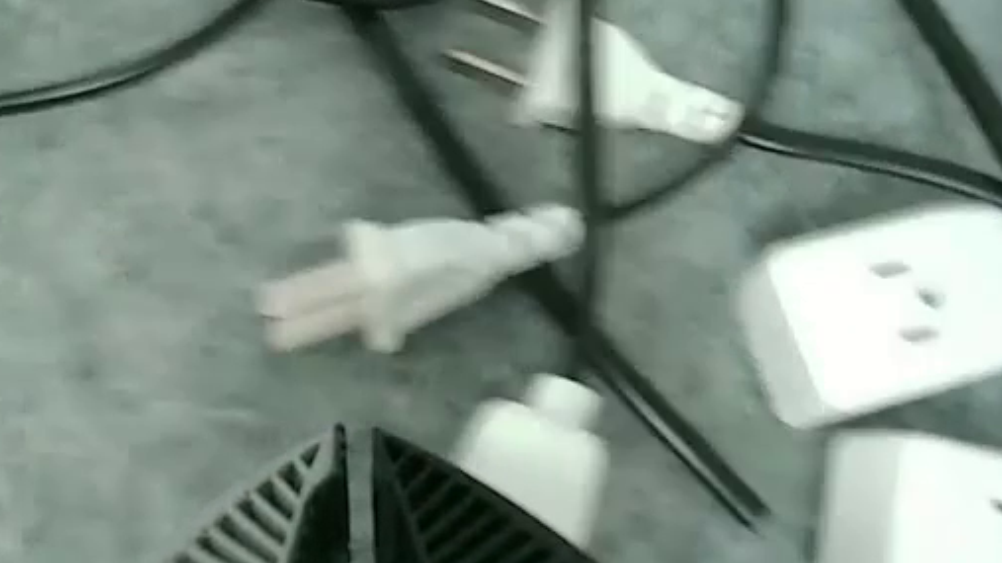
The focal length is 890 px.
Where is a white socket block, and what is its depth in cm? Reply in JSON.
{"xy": [872, 315], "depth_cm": 15.0}
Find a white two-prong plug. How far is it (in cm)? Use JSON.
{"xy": [639, 97], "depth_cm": 16.6}
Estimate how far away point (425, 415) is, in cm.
15.7
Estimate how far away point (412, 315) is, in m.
0.152
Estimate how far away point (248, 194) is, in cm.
15.9
